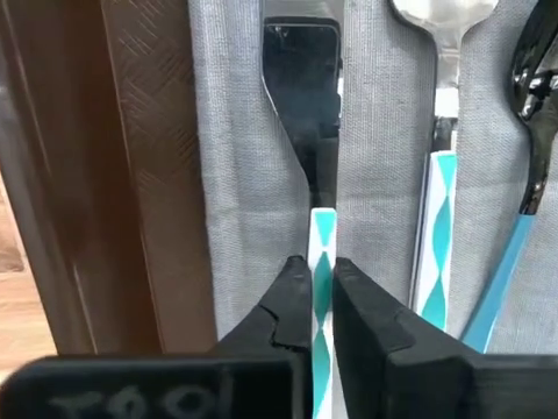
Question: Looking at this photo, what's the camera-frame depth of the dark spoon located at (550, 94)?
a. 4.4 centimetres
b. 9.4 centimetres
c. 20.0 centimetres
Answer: b. 9.4 centimetres

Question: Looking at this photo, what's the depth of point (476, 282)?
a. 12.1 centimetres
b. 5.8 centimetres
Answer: a. 12.1 centimetres

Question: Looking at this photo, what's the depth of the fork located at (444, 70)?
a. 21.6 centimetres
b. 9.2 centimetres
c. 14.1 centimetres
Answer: b. 9.2 centimetres

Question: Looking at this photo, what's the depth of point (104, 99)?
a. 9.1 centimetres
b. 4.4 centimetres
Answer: a. 9.1 centimetres

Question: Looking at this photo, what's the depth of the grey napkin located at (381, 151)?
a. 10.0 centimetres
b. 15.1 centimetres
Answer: a. 10.0 centimetres

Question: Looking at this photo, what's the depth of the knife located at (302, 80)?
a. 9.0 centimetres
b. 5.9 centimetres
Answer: a. 9.0 centimetres

